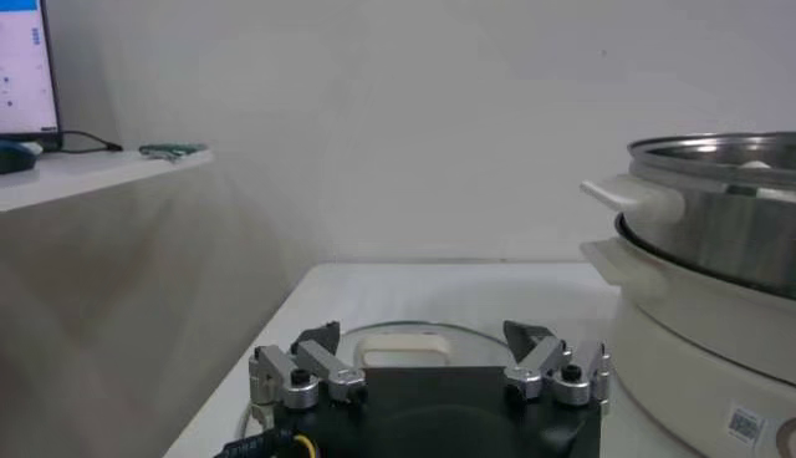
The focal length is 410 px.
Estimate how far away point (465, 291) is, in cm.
58.8
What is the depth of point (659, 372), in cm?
32.3
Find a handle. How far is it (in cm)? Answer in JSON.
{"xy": [648, 200], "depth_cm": 29.3}
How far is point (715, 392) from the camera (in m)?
0.283
